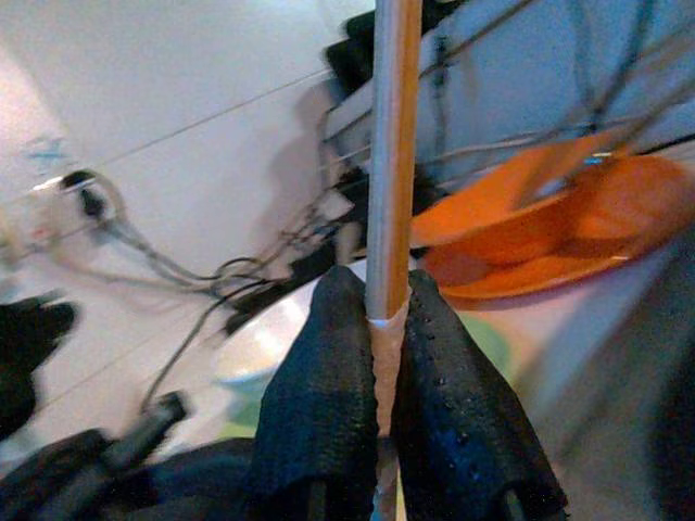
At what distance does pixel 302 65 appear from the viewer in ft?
2.779

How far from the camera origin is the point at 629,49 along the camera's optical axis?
0.383 m

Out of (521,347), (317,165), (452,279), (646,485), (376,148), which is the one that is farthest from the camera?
(317,165)

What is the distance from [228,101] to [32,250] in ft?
1.335

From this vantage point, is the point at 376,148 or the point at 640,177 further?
the point at 640,177

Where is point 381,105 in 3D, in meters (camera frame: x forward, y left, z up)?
(0.065, -0.005, 0.023)

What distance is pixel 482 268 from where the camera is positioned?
14.85 inches

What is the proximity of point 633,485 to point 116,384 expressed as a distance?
719mm

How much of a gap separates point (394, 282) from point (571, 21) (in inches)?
17.99

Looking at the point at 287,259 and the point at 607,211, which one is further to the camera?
the point at 287,259

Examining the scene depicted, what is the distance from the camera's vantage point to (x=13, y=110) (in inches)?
26.11

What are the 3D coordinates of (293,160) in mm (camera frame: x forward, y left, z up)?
(830, 104, 193)

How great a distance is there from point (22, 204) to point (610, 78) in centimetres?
79.2

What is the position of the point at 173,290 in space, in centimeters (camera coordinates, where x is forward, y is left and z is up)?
(72.7, 29.5, -5.1)

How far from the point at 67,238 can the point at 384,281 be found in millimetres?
749

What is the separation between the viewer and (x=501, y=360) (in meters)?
0.237

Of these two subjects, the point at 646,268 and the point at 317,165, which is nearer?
the point at 646,268

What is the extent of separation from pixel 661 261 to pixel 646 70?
0.728 feet

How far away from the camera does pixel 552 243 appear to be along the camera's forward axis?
336 millimetres

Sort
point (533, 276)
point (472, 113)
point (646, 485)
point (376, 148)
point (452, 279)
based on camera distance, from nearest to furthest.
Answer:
point (376, 148)
point (646, 485)
point (533, 276)
point (452, 279)
point (472, 113)

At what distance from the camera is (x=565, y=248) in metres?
0.336

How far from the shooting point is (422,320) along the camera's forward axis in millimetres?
71

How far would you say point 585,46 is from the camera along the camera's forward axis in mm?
409
